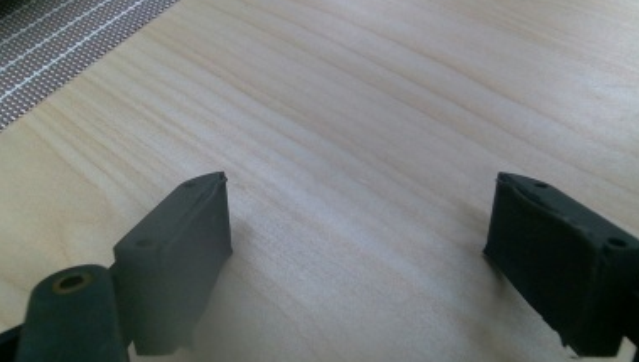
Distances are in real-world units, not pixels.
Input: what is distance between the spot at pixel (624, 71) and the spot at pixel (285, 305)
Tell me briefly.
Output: ~149 mm
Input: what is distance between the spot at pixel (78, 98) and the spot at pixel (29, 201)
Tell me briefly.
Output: ~41 mm
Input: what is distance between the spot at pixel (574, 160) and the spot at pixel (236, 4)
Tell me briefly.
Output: ~142 mm
